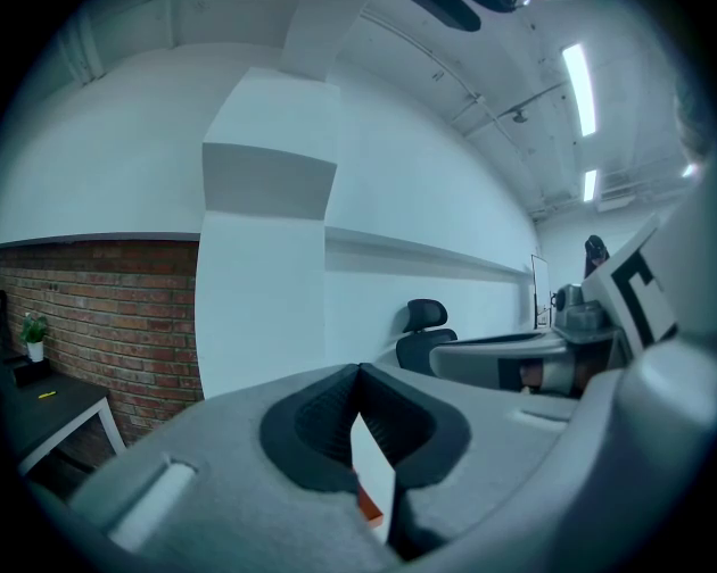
[request] Who is nearer to the camera, point (298,221) or point (517,242)?
[reply] point (298,221)
[request] Hey, which is nearer the camera, point (387,330) or point (452,132)?
[reply] point (387,330)
[request] What is the Euclidean distance between point (417,191) and point (452,132) in inches? Number only.
[reply] 55.3
[request] Depth estimate for point (361,357), please. Measure in inches. Number only.
[reply] 33.1
[request] Straight-line distance, point (298,221) to point (408,192) in inches? Number only.
[reply] 25.2
[request] How far into the scene is point (408,192), counting from the camera in inches? Number only.
[reply] 33.8
[request] does the camera sit more than 20 inches from point (417,191)
[reply] yep
